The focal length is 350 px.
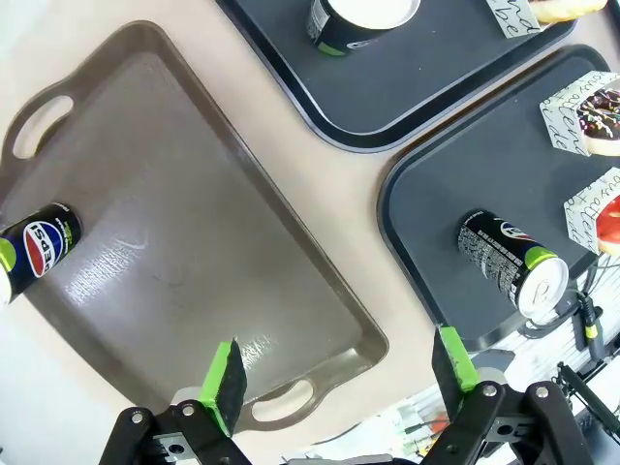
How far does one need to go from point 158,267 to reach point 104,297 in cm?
7.7

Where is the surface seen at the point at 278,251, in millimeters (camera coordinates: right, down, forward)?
(-35, 1, 315)

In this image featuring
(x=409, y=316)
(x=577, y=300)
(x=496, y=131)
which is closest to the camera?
(x=496, y=131)

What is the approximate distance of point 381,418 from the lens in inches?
24.08

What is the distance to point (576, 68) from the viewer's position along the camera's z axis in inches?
10.57

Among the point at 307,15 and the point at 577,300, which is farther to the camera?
the point at 577,300

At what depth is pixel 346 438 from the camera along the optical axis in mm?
579

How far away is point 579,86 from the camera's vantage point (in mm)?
260

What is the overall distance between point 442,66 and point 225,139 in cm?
19.6

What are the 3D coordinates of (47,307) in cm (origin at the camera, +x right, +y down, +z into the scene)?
(-28.9, 6.2, 29.5)

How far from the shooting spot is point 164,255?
302 millimetres

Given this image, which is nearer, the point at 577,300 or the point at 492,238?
the point at 492,238

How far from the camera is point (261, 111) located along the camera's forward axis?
0.872 feet

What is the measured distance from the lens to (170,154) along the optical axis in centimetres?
26.7

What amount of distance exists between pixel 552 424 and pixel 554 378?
2.558 ft

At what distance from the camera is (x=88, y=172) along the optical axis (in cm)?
26.2

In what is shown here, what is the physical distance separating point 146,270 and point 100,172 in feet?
0.335

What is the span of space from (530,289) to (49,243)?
37.6 cm

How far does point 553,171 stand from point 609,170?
111 millimetres

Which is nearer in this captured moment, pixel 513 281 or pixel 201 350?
pixel 513 281

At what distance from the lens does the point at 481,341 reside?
39.2 centimetres

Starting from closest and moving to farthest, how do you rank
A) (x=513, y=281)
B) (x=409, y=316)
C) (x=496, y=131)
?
(x=513, y=281)
(x=496, y=131)
(x=409, y=316)

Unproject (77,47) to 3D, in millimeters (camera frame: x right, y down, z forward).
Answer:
(-209, -176, 216)
